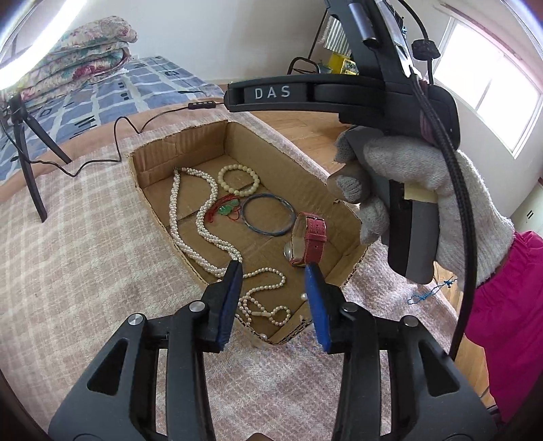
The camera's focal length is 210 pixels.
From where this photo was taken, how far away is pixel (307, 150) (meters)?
around 1.064 m

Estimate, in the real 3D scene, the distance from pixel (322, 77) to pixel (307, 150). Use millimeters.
around 1035 mm

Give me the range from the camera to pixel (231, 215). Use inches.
around 10.0 in

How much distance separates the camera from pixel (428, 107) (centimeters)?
around 6.1 cm

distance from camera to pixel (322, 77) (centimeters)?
around 8.0 cm

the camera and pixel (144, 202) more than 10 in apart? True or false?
false

